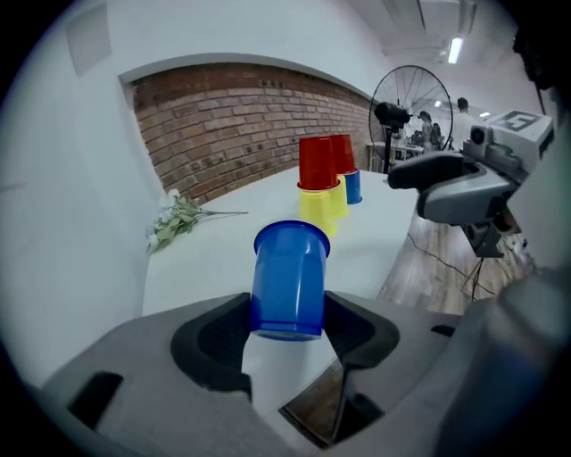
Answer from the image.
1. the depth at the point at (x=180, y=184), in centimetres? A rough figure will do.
About 56 centimetres.
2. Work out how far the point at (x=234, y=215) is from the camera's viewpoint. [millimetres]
It's roughly 358 millimetres from the lens.
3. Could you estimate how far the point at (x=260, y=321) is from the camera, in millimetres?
Somewhere near 65 millimetres.
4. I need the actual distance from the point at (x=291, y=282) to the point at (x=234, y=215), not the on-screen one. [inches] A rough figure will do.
About 13 inches.
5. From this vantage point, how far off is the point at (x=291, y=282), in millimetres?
Around 74 millimetres.
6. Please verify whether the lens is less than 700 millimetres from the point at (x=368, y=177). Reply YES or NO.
YES
